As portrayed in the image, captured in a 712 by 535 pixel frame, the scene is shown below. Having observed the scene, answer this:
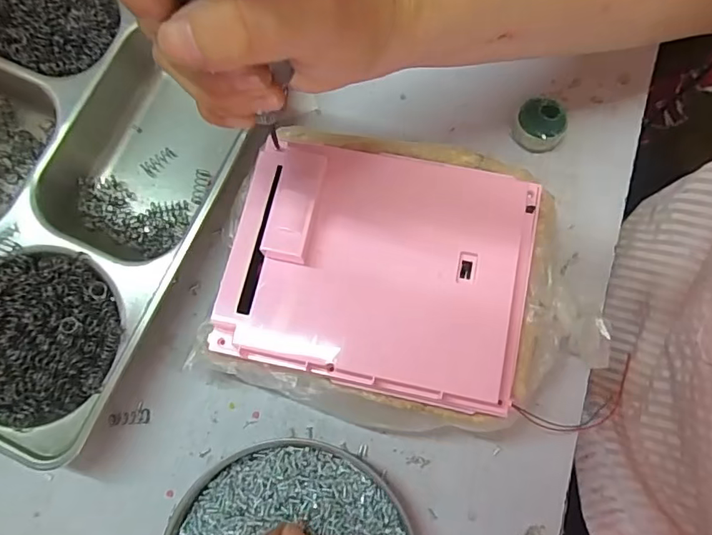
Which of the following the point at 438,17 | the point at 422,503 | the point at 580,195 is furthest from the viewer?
the point at 580,195

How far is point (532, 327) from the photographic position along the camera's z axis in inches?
10.74

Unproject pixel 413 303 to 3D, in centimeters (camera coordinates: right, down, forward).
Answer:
(3.0, 1.9, 26.0)

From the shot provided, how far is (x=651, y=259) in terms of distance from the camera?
338mm

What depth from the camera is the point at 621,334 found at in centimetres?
35.6

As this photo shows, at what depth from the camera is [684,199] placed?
0.332 m

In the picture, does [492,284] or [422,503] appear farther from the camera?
[422,503]

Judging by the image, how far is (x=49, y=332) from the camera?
284 mm

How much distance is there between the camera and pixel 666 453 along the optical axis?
0.295 m

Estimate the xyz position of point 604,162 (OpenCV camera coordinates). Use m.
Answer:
(0.163, -0.069, 0.330)

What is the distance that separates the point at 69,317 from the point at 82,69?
0.158m

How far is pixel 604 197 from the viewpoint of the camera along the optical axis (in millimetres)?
326

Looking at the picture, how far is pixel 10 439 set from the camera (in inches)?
10.61

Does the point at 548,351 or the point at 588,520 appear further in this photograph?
the point at 588,520

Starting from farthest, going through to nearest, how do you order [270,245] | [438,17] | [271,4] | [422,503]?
1. [422,503]
2. [270,245]
3. [438,17]
4. [271,4]

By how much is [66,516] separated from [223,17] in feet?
0.963

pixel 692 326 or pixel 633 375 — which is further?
pixel 633 375

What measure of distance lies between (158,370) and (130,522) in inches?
3.41

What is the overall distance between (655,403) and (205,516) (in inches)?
10.73

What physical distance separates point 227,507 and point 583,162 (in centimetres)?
30.4

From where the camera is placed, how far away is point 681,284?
0.324 metres

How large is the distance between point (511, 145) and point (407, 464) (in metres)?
0.216

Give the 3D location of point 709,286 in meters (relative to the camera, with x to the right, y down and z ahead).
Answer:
(0.180, 0.010, 0.256)
